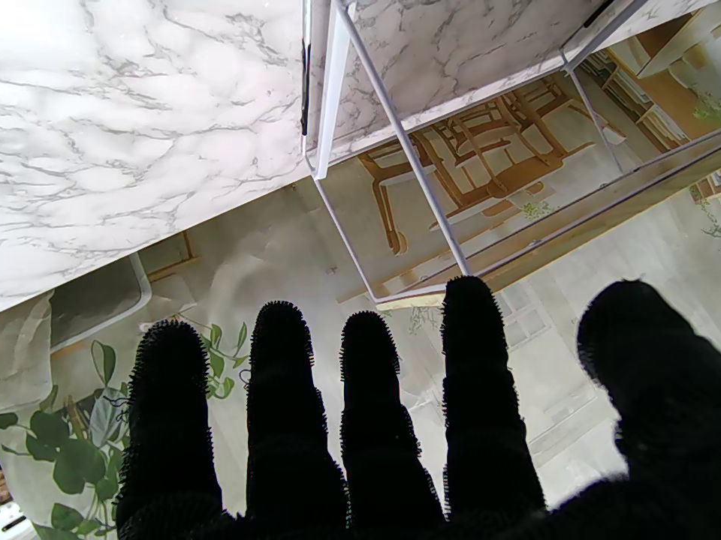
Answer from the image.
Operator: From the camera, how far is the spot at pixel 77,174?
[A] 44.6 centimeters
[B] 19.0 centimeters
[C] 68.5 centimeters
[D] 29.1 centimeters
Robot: [D]
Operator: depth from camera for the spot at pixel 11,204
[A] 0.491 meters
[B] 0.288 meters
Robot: [B]
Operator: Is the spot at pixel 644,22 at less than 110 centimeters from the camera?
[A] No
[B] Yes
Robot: [B]
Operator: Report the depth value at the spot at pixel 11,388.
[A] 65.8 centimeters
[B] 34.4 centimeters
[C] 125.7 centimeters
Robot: [A]
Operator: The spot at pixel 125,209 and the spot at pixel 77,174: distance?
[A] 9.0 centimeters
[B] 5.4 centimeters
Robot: [A]
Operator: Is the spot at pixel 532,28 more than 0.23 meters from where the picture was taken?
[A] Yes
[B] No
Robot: [A]
